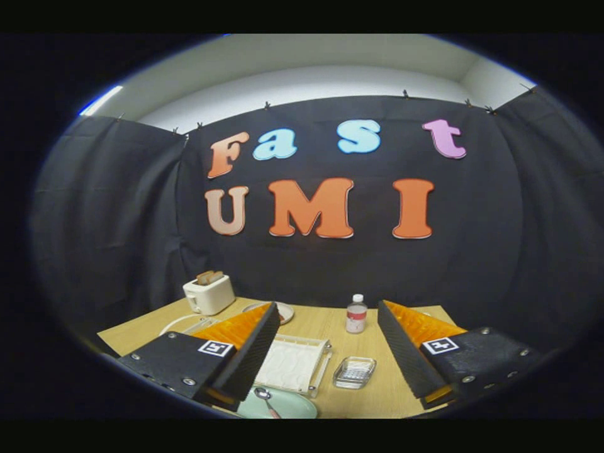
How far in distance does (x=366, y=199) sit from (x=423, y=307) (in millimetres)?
554

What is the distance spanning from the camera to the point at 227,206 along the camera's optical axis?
939mm

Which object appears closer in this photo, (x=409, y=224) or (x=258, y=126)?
(x=409, y=224)

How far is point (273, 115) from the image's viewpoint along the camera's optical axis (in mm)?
827

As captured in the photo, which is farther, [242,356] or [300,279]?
[300,279]

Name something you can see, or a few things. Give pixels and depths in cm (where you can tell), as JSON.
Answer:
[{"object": "small clear glass dish", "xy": [354, 371]}, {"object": "white ridged dish rack", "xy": [294, 365], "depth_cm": 42.3}, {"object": "small bottle", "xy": [357, 314], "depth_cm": 52.1}, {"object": "pale green plate", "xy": [291, 405]}, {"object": "cream toaster", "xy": [208, 292], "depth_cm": 65.8}, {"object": "wooden counter", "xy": [379, 390]}]

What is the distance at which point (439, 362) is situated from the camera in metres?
0.05

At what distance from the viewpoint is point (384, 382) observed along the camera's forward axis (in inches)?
12.71

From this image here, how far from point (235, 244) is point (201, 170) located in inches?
20.02

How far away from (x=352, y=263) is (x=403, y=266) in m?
0.20

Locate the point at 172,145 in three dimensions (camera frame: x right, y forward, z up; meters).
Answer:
(-0.804, 0.987, 0.574)

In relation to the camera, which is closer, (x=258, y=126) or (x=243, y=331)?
(x=243, y=331)

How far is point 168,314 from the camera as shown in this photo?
0.68 m

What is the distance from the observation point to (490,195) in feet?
1.82

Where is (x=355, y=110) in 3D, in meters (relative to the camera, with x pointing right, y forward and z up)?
(0.204, 0.707, 0.556)

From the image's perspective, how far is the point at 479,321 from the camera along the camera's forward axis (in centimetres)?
57.3

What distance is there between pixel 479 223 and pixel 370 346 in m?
0.66

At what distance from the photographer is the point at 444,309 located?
0.65m
